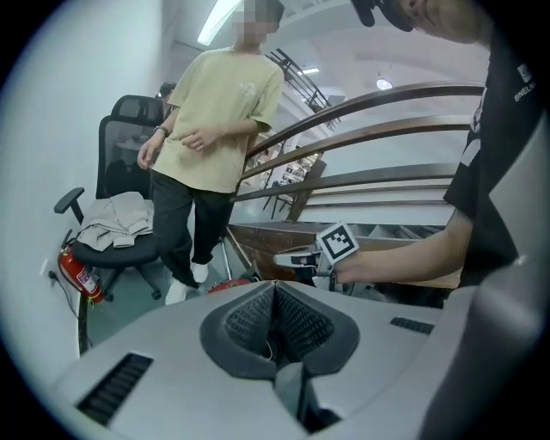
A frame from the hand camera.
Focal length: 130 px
Estimate the distance between the camera and the spot at column 284, row 286.
(A) 46 millimeters
(B) 100 millimeters
-> B
Estimate the distance between the camera and the vacuum cleaner located at column 228, row 283.
(A) 1206 millimeters
(B) 293 millimeters
(C) 594 millimeters
-> C
Estimate the distance between the camera and the spot at column 362, row 271.
(A) 389 millimeters
(B) 235 millimeters
-> B
